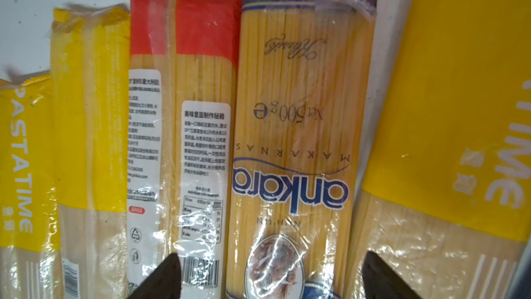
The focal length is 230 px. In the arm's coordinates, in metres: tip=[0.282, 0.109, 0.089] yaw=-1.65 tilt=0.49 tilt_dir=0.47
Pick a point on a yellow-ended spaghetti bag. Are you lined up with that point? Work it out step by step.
Yellow-ended spaghetti bag: pixel (24, 204)
Spot straight below the gripper: (287, 213)
Error right in the picture ≈ -0.243 m
Error up in the picture ≈ -0.015 m (as if seen from straight overhead; perspective puts the point's pixel above the landing spot)
Picture right, in the arm's axes = (cos(yaw), sin(yaw)) = (cos(-1.65), sin(-1.65)) = (-0.079, -0.997)
Picture up, in the arm's axes = (-sin(yaw), cos(yaw)) = (0.997, -0.079)
Move = error right · picture right + error up · picture up = -0.243 · (-0.079, -0.997) + (-0.015) · (0.997, -0.079) = (0.004, 0.243) m
Target = tip + move = (0.282, 0.109) + (0.004, 0.243) = (0.286, 0.352) m
Distance to move = √(0.004² + 0.243²) = 0.243 m
Lined up (within 0.02 m)? 0.243 ≥ 0.02, so no
